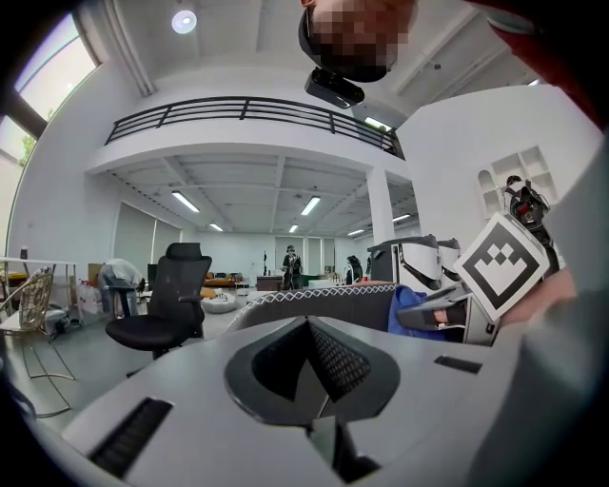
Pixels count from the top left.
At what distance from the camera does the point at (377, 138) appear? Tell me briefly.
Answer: The camera sees the point at (377, 138) at a depth of 251.9 centimeters.
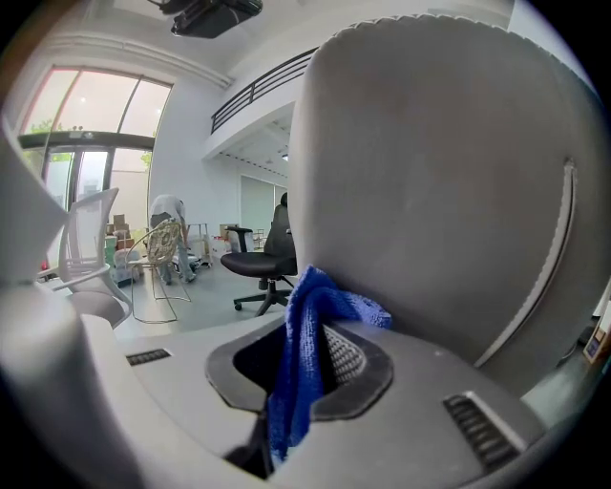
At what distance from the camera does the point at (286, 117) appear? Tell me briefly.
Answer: The camera sees the point at (286, 117) at a depth of 210.2 centimeters.
